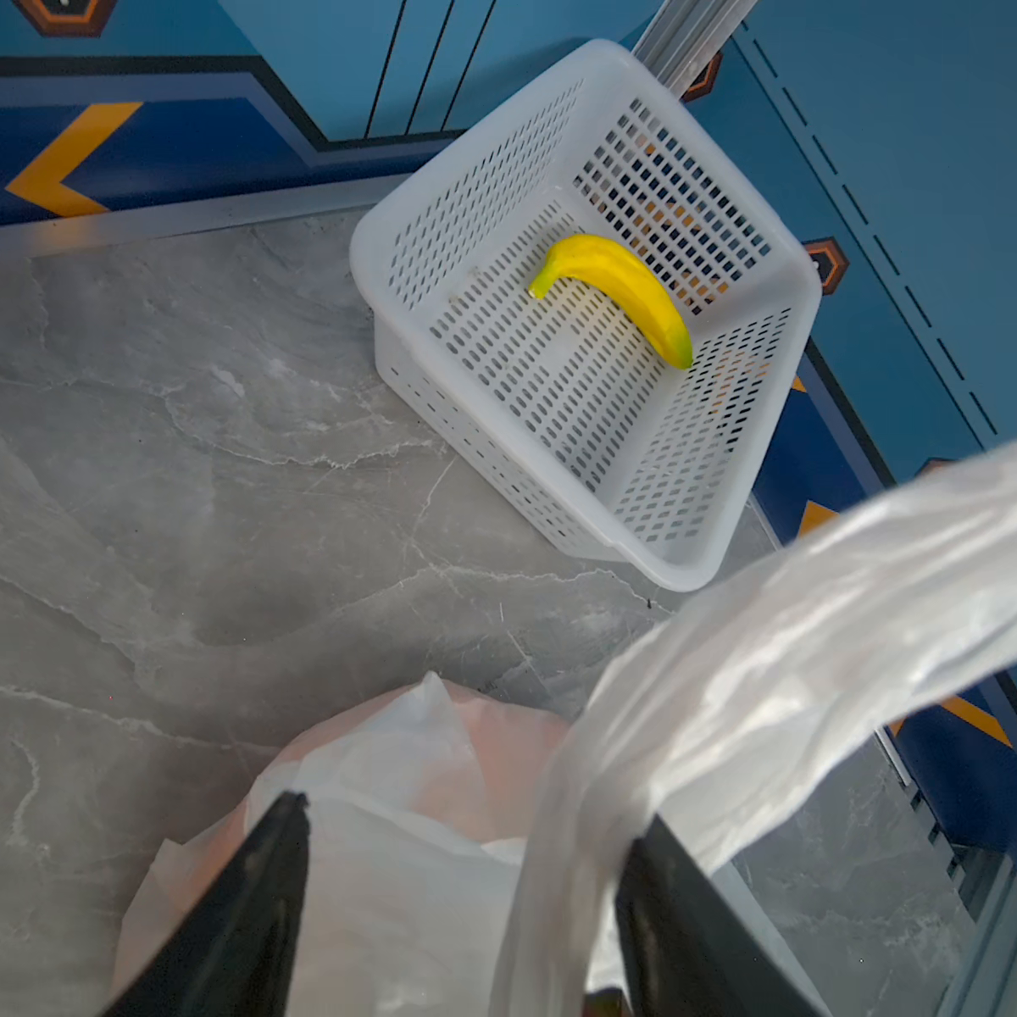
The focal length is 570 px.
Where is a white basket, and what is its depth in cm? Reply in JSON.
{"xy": [625, 447], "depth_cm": 46.1}
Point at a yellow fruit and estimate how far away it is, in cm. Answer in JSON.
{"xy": [591, 259], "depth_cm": 46.9}
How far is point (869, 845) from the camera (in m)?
0.454
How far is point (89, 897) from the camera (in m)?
0.254
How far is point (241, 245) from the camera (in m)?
0.380
